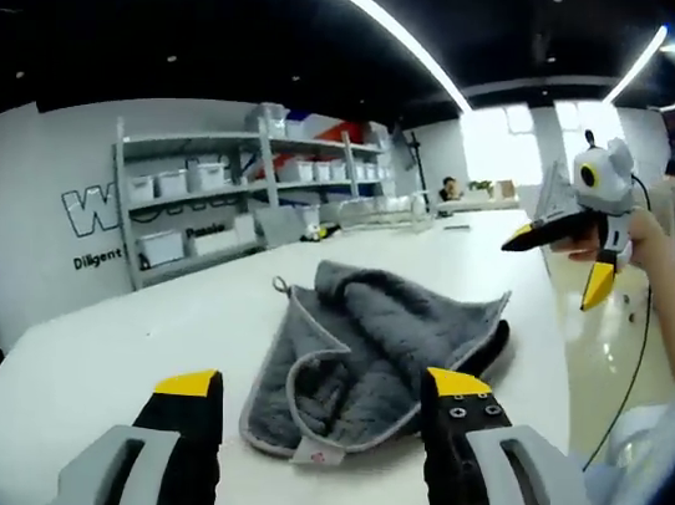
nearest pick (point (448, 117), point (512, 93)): point (512, 93)
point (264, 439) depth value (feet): 0.5
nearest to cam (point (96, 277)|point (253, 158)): point (96, 277)
